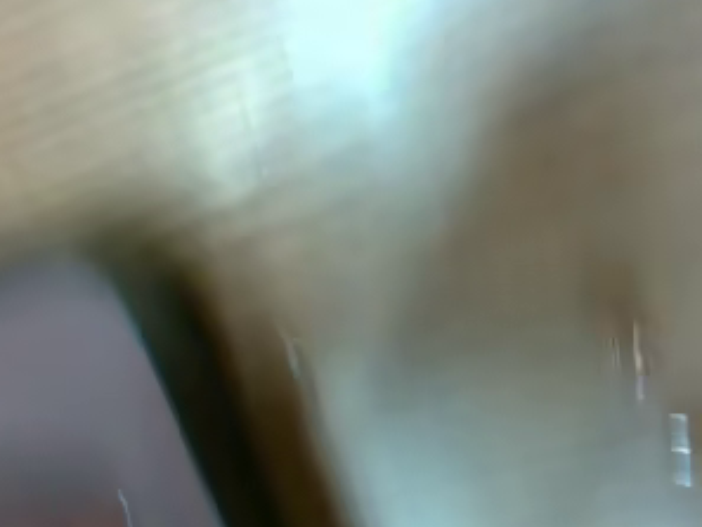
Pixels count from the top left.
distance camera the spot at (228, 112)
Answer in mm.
Around 169 millimeters.
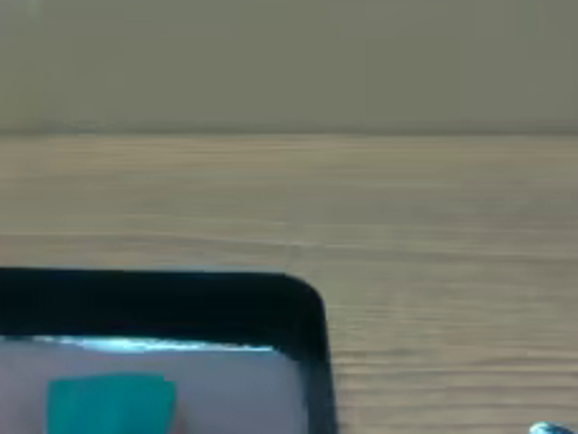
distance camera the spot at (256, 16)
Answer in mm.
Around 586 millimeters.
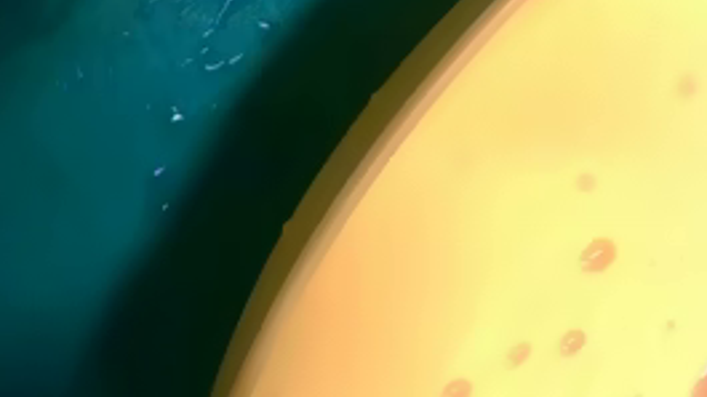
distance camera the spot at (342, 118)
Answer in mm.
Around 94 millimeters.
